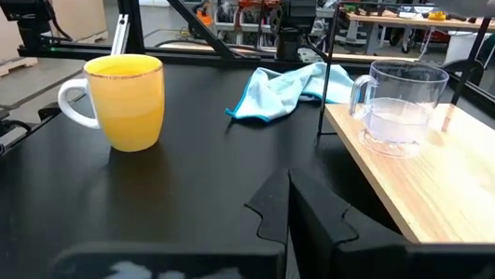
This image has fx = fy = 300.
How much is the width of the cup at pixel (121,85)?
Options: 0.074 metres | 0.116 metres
0.116 metres

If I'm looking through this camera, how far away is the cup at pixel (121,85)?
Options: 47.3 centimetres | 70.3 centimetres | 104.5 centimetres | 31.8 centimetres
31.8 centimetres

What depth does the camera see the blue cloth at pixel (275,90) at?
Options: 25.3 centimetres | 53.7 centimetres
53.7 centimetres

